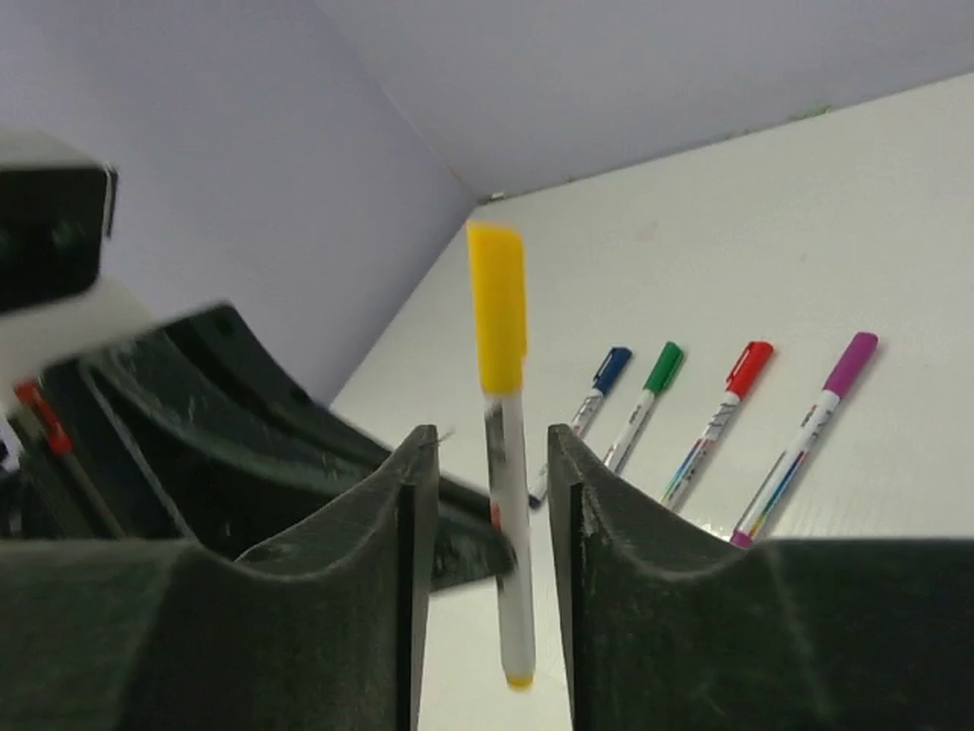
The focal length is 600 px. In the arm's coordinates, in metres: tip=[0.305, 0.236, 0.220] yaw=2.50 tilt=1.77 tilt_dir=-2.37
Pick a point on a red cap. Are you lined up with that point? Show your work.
Red cap: at (758, 351)
Spot straight below the gripper: (492, 436)
Offset right in the image ≈ 0.065 m
Offset up in the image ≈ 0.194 m
Image right, in the arm's axes = (cos(yaw), sin(yaw)) = (cos(2.50), sin(2.50)) = (-0.801, 0.598)
Image up, in the arm's axes = (-sin(yaw), cos(yaw)) = (-0.598, -0.801)
Move = offset right * image right + offset up * image up = 0.065 * (-0.801, 0.598) + 0.194 * (-0.598, -0.801) = (-0.168, -0.117) m
New position = tip + move = (0.305, 0.236) + (-0.168, -0.117) = (0.137, 0.119) m
Length of the move = sqrt((-0.168)^2 + (-0.117)^2) = 0.205 m
Lined up (within 0.02 m)? 0.205 >= 0.02, so no
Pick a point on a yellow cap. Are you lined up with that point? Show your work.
Yellow cap: at (495, 244)
Spot straight below the gripper: (492, 436)
Offset right in the image ≈ 0.030 m
Offset up in the image ≈ 0.012 m
Image right, in the arm's axes = (cos(yaw), sin(yaw)) = (cos(2.50), sin(2.50)) = (-0.801, 0.598)
Image up, in the arm's axes = (-sin(yaw), cos(yaw)) = (-0.598, -0.801)
Move = offset right * image right + offset up * image up = 0.030 * (-0.801, 0.598) + 0.012 * (-0.598, -0.801) = (-0.031, 0.008) m
New position = tip + move = (0.305, 0.236) + (-0.031, 0.008) = (0.274, 0.244) m
Length of the move = sqrt((-0.031)^2 + 0.008^2) = 0.032 m
Lined up (within 0.02 m)? 0.032 >= 0.02, so no
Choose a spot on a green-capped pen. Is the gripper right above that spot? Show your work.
Green-capped pen: at (667, 364)
Spot straight below the gripper: (492, 436)
Offset right in the image ≈ 0.010 m
Offset up in the image ≈ 0.226 m
Image right, in the arm's axes = (cos(yaw), sin(yaw)) = (cos(2.50), sin(2.50)) = (-0.801, 0.598)
Image up, in the arm's axes = (-sin(yaw), cos(yaw)) = (-0.598, -0.801)
Move = offset right * image right + offset up * image up = 0.010 * (-0.801, 0.598) + 0.226 * (-0.598, -0.801) = (-0.143, -0.175) m
New position = tip + move = (0.305, 0.236) + (-0.143, -0.175) = (0.162, 0.061) m
Length of the move = sqrt((-0.143)^2 + (-0.175)^2) = 0.226 m
Lined up (within 0.02 m)? 0.226 >= 0.02, so no
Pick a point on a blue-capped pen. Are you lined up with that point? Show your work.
Blue-capped pen: at (617, 358)
Spot straight below the gripper: (492, 436)
Offset right in the image ≈ -0.023 m (as if seen from straight overhead; perspective puts the point's pixel right of the landing spot)
Offset up in the image ≈ 0.258 m
Image right, in the arm's axes = (cos(yaw), sin(yaw)) = (cos(2.50), sin(2.50)) = (-0.801, 0.598)
Image up, in the arm's axes = (-sin(yaw), cos(yaw)) = (-0.598, -0.801)
Move = offset right * image right + offset up * image up = -0.023 * (-0.801, 0.598) + 0.258 * (-0.598, -0.801) = (-0.136, -0.220) m
New position = tip + move = (0.305, 0.236) + (-0.136, -0.220) = (0.169, 0.016) m
Length of the move = sqrt((-0.136)^2 + (-0.220)^2) = 0.259 m
Lined up (within 0.02 m)? 0.259 >= 0.02, so no
